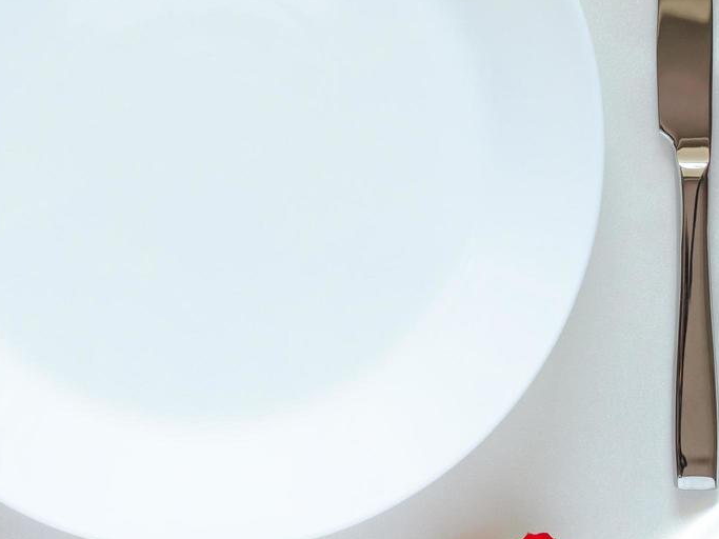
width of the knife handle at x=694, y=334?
1.2cm
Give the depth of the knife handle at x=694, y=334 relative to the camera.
48.7cm
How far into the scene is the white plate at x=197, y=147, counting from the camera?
49.0cm
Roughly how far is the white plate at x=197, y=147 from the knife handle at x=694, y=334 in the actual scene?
17.8cm
